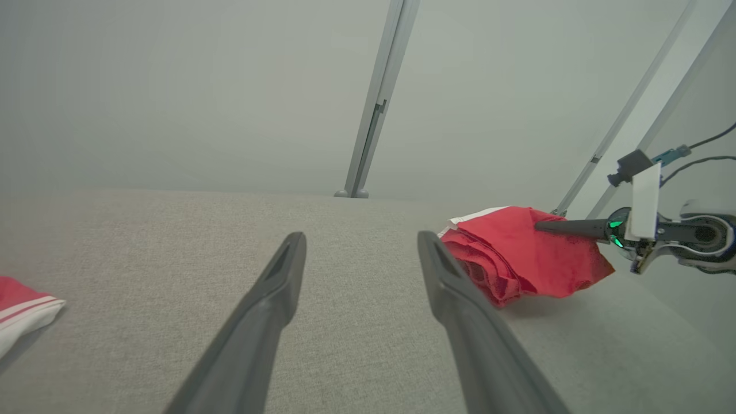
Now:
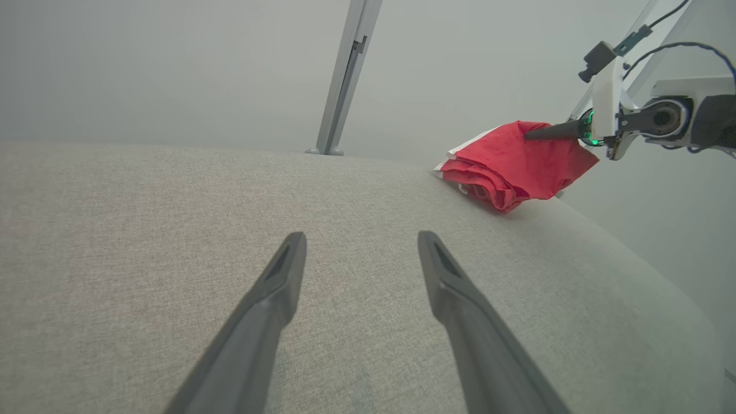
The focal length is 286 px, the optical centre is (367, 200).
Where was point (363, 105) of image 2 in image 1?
[385, 154]
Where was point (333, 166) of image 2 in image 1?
[350, 207]
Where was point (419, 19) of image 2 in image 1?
[431, 83]
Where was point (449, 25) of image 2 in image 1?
[459, 84]
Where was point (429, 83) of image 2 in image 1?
[445, 133]
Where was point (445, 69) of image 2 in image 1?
[458, 120]
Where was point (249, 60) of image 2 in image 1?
[291, 123]
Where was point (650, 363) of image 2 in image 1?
[617, 382]
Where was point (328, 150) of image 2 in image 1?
[355, 193]
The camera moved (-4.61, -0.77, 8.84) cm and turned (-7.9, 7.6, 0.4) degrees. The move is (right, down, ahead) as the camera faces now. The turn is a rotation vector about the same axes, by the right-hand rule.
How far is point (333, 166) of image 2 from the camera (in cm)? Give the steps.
Match in image 1: (350, 207)
Lens distortion: small
Corrected for the turn = (350, 207) rotated by (7.9, -7.6, -0.4) degrees = (311, 167)
Disparity in x = 311 - 333 = -22 px
Pixels from centre = 311 - 367 = -56 px
Depth = (focal length * move right - pixels from centre * move ahead) / disparity = (286 * (-4.61) - (-56) * 8.84) / (-22) = (-1318.46 - (-495.04)) / (-22) = -823.42 / (-22) = 37.4 cm
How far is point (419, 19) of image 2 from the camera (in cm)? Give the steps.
Match in image 1: (431, 83)
Lens distortion: small
Corrected for the turn = (431, 83) rotated by (7.9, -7.6, -0.4) degrees = (394, 37)
Disparity in x = 394 - 419 = -25 px
Pixels from centre = 394 - 367 = 27 px
Depth = (focal length * move right - pixels from centre * move ahead) / disparity = (286 * (-4.61) - 27 * 8.84) / (-25) = (-1318.46 - 238.68) / (-25) = -1557.14 / (-25) = 62.3 cm
